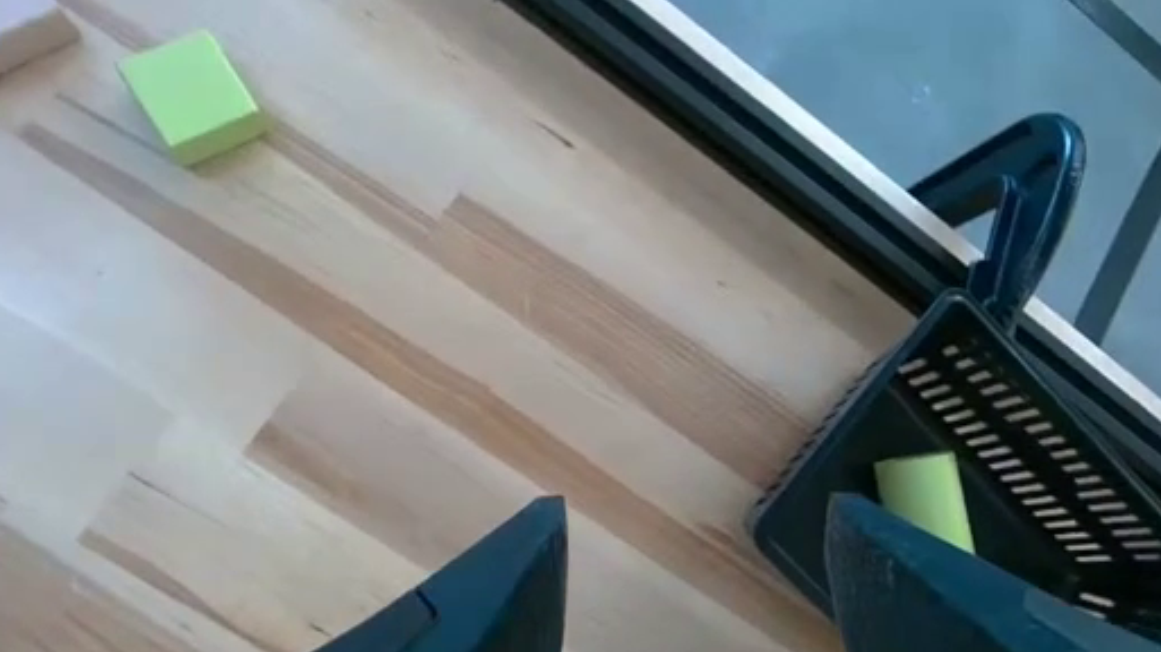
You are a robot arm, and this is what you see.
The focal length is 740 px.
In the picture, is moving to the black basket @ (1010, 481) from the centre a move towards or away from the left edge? Away from
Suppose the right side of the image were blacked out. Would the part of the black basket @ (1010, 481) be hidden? Yes
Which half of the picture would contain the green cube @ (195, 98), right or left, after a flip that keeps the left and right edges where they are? Left
